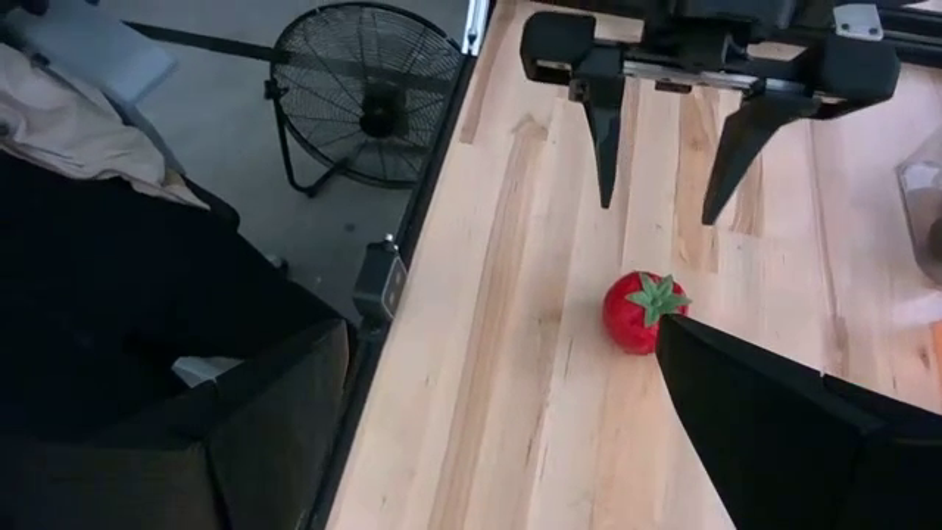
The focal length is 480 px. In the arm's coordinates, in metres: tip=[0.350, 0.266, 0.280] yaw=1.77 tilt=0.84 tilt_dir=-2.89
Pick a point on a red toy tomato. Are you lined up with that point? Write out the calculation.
Red toy tomato: pixel (645, 296)
Where the gripper would land if lowered straight down: (504, 460)
Error right in the picture ≈ 0.109 m
Error up in the picture ≈ 0.109 m
Picture right, in the arm's axes = (cos(yaw), sin(yaw)) = (cos(1.77), sin(1.77)) = (-0.198, 0.980)
Picture up, in the arm's axes = (-sin(yaw), cos(yaw)) = (-0.980, -0.198)
Move = error right × picture right + error up × picture up = 0.109 × (-0.198, 0.980) + 0.109 × (-0.980, -0.198) = (-0.128, 0.085) m
Goal = tip + move = (0.350, 0.266) + (-0.128, 0.085) = (0.222, 0.351) m
Length of the move = √((-0.128)² + 0.085²) = 0.154 m
Lined up (within 0.02 m)? 0.154 ≥ 0.02, so no
